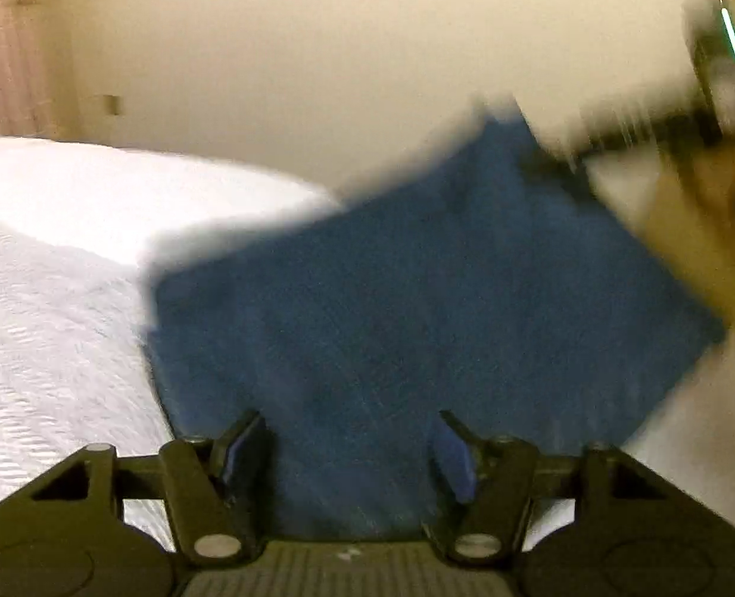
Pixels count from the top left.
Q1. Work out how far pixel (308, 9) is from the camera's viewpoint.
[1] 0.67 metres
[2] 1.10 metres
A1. 2

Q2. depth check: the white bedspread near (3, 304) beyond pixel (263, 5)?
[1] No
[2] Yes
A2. 1

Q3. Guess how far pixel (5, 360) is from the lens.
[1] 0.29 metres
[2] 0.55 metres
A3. 1

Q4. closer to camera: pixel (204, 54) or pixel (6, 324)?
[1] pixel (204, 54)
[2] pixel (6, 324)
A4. 2

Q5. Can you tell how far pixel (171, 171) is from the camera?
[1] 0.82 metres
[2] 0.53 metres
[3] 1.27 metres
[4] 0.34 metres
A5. 2

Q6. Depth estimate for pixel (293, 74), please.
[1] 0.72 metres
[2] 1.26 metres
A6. 2

